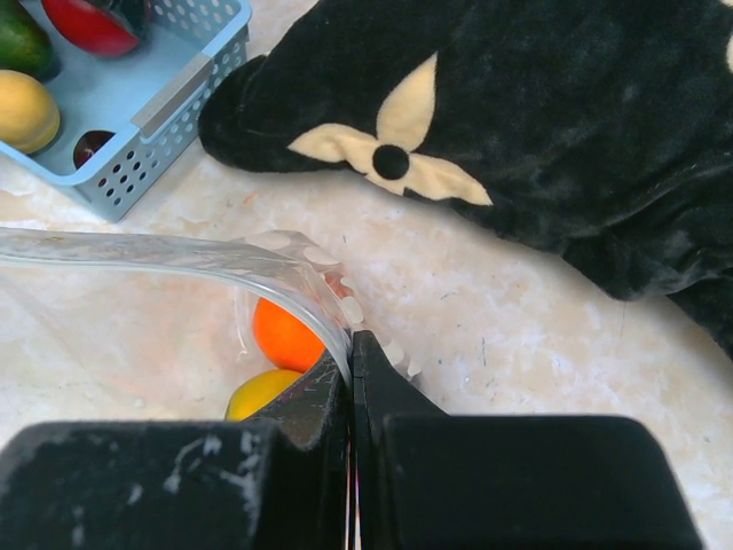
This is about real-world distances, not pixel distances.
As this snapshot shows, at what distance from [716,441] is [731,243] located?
0.188m

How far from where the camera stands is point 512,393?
367 mm

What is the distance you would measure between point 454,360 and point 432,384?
0.028 m

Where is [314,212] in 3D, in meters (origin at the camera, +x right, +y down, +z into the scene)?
(-0.046, -0.059, 0.399)

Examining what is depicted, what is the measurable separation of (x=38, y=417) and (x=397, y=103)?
1.116 ft

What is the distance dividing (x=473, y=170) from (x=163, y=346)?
0.272 meters

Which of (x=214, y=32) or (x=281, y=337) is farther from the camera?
(x=214, y=32)

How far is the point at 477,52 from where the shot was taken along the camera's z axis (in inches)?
10.95

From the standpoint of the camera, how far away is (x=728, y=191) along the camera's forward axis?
0.273 metres

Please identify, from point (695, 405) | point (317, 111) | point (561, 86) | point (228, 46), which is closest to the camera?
point (561, 86)

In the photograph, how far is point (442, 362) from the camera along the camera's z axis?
1.210ft

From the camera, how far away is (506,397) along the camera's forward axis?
0.366m

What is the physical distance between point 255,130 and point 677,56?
0.279 metres

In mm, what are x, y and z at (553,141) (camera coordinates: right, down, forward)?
(123, -90, 294)

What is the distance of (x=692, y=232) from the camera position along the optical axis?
29.9cm

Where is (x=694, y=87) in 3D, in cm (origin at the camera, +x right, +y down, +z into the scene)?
(18.9, -11.0, 25.6)

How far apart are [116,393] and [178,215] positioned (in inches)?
5.93

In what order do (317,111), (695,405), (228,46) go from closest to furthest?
1. (317,111)
2. (228,46)
3. (695,405)

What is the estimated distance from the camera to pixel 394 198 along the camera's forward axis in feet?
1.356

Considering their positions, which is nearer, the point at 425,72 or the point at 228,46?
the point at 425,72

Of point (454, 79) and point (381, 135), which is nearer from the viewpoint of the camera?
point (454, 79)

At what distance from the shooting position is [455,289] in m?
0.391

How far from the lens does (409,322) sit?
377mm
